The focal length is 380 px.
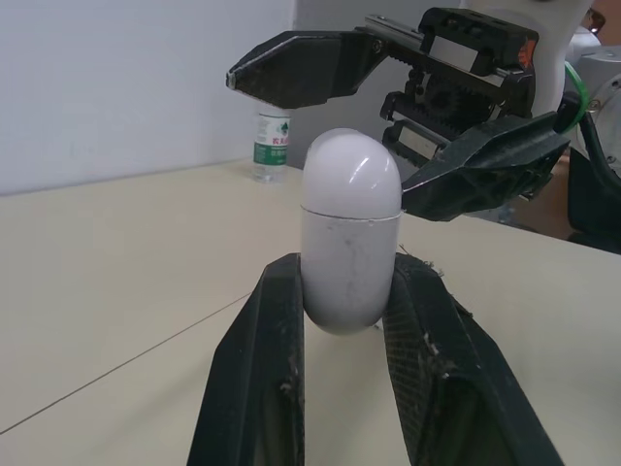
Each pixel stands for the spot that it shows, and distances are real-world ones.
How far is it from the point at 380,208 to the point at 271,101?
7.6 cm

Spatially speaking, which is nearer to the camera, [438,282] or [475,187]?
[438,282]

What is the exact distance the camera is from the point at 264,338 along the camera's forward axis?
6.6 centimetres

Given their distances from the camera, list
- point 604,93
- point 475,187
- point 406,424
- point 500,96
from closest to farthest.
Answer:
point 406,424, point 475,187, point 500,96, point 604,93

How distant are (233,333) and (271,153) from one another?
26.28 inches

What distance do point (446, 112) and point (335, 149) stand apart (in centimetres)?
10.2

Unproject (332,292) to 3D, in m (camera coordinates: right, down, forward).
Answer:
(0.004, 0.012, 0.078)

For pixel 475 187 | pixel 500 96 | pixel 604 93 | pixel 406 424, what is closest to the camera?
pixel 406 424

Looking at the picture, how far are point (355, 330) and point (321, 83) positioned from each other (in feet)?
0.34

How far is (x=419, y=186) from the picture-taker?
0.326ft

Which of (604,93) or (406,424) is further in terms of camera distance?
(604,93)

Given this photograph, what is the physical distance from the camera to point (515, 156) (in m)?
0.11

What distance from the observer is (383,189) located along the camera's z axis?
76 millimetres

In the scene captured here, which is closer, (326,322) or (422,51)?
(326,322)

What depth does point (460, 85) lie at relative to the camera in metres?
0.15

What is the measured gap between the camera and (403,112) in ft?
0.57

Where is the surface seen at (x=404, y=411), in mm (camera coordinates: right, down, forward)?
(18, 34, 72)

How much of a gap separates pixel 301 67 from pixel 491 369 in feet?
0.38

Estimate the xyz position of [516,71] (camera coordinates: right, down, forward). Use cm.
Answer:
(7.4, -5.9, 13.6)

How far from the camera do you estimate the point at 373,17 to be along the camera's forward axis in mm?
163

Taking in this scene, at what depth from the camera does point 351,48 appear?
15.1 centimetres

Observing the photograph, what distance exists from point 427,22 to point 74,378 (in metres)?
0.29

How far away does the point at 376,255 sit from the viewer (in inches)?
3.04
